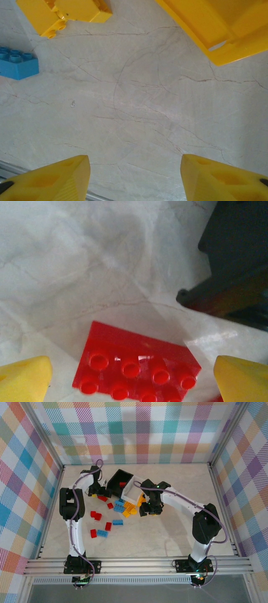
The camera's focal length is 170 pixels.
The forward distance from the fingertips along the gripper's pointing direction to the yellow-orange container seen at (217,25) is 51 mm.
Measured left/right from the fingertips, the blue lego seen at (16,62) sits 124 mm to the left.
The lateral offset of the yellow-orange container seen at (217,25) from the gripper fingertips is 55 mm to the right.
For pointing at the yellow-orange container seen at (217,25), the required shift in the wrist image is up.
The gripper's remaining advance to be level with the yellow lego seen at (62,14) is 89 mm.
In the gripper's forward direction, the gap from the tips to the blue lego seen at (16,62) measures 104 mm.
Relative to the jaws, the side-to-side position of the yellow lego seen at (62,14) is 61 mm to the left.
